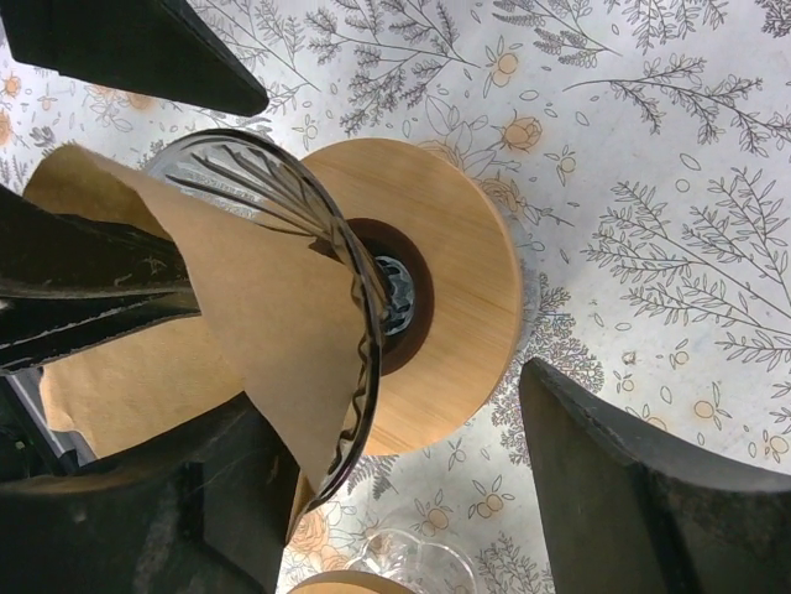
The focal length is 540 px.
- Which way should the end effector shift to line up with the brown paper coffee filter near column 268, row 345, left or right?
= left
